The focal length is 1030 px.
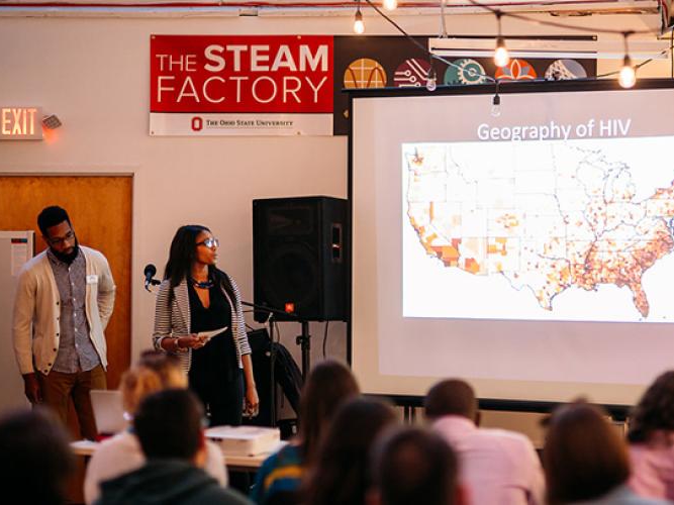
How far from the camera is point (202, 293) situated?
576cm

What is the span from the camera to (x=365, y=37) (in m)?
7.38

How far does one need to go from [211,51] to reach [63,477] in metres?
5.66

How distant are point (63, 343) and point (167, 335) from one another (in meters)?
0.75

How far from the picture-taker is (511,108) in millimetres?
6265

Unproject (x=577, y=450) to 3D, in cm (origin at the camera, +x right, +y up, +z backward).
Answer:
(53, -44, -227)

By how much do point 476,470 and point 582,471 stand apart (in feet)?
2.98

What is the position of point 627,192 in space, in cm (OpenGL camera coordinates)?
(169, 35, -598)

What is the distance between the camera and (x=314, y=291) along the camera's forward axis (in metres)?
6.64

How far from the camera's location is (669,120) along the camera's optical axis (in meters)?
5.96

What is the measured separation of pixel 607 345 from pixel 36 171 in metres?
4.29

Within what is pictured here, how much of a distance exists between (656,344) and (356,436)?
156 inches

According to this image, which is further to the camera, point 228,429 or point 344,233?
point 344,233

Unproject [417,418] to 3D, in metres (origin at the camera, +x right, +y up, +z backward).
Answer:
(0.56, -1.14, -7.07)

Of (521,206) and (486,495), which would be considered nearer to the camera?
(486,495)

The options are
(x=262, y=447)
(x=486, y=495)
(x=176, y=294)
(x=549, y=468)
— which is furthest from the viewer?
(x=176, y=294)

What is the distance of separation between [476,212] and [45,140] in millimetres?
3365

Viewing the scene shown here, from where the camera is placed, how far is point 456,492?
204 centimetres

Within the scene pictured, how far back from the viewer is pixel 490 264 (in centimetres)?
621

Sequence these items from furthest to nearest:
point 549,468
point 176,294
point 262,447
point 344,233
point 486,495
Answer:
point 344,233 → point 176,294 → point 262,447 → point 486,495 → point 549,468

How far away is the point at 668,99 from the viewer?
5.98 m

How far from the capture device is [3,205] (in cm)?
771

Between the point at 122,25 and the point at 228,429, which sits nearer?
the point at 228,429
